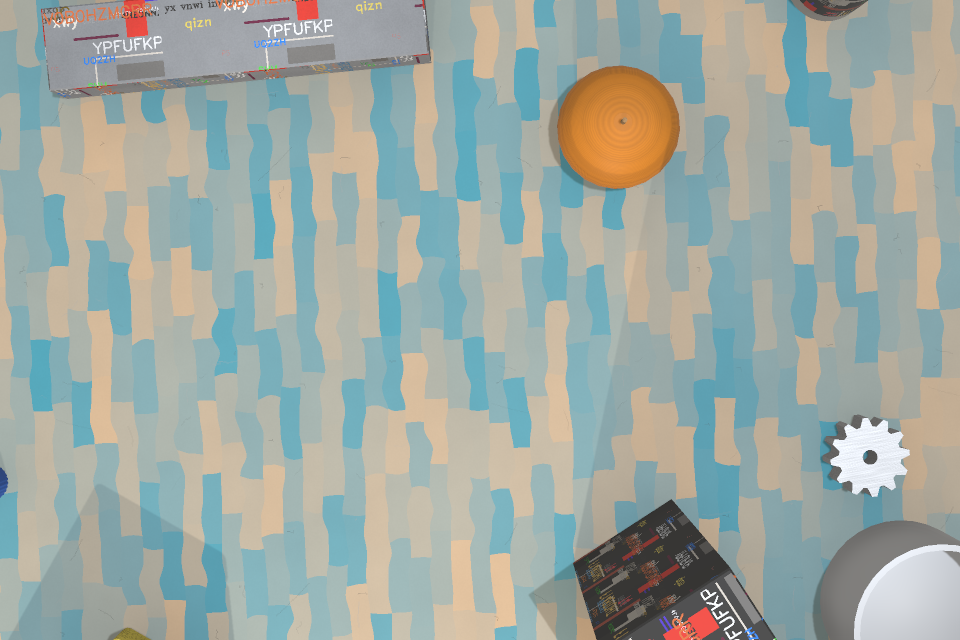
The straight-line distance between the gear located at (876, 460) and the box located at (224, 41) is 0.397 m.
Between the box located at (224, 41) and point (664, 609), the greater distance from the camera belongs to the box located at (224, 41).
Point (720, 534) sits 0.849 m from the camera.
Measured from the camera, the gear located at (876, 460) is 0.828 m away.
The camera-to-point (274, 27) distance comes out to 0.807 m.
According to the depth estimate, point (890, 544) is 0.797 m from the camera.
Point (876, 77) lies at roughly 0.843 m from the camera.
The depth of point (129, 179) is 0.846 m.
